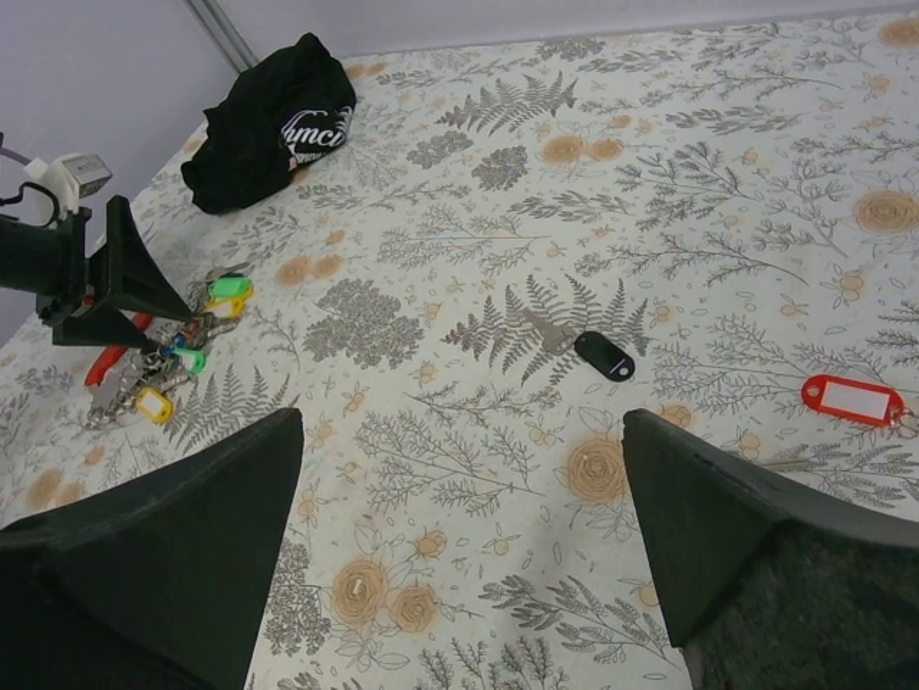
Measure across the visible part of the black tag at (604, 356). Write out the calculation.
Actual span ≈ 4.7 cm
Edge pixels: (579, 336), (630, 378)
Span in the image = √((630 − 579)² + (378 − 336)²) = 66 px
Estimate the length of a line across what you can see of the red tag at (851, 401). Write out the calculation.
Actual span ≈ 2.3 cm
Edge pixels: (848, 419), (856, 381)
Span in the image = √((856 − 848)² + (419 − 381)²) = 39 px
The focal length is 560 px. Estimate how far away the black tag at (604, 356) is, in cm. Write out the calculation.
Depth = focal length × actual span ÷ span in the image = 560 × 4.7 ÷ 66 = 39.9 cm
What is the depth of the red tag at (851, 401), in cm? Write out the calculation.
Depth = focal length × actual span ÷ span in the image = 560 × 2.3 ÷ 39 = 33.0 cm
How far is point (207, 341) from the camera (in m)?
0.55
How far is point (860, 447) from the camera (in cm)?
30.5
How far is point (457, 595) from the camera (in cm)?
33.6
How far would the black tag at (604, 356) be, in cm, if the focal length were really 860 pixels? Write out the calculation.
Depth = focal length × actual span ÷ span in the image = 860 × 4.7 ÷ 66 = 61.2 cm
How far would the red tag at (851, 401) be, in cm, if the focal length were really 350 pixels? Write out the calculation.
Depth = focal length × actual span ÷ span in the image = 350 × 2.3 ÷ 39 = 20.6 cm
